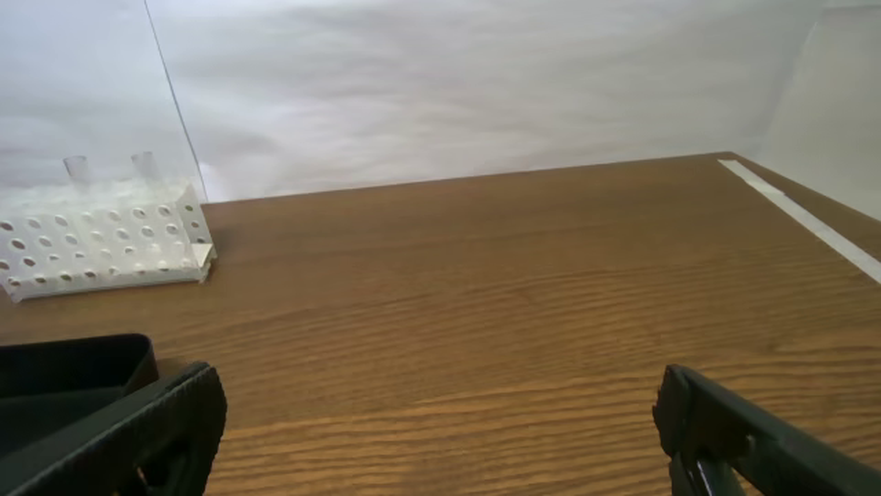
If something struck the rack at (103, 241) on its right as seen in the photo, would the rack at (103, 241) move toward the middle or the edge of the frame?
the edge
If the image were mistakenly rotated 180 degrees, which side of centre would the tray at (76, 354) land on, left or right?
right
